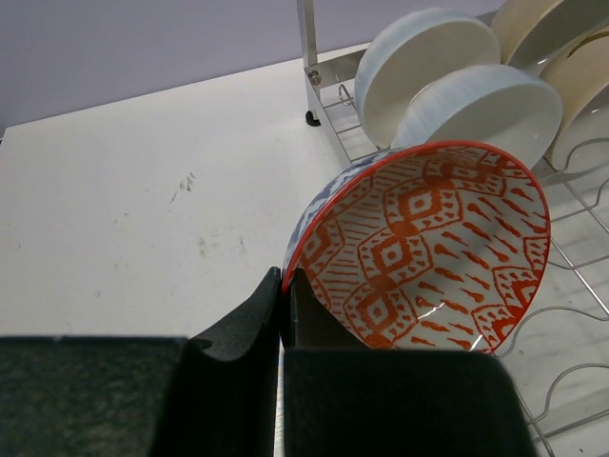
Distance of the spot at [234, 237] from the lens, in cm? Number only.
36.2
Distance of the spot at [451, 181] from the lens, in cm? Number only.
16.0
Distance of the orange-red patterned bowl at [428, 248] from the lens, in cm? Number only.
18.0
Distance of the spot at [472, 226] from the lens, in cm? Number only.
17.1
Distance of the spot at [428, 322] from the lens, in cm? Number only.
18.2
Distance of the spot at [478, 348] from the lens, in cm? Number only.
17.2
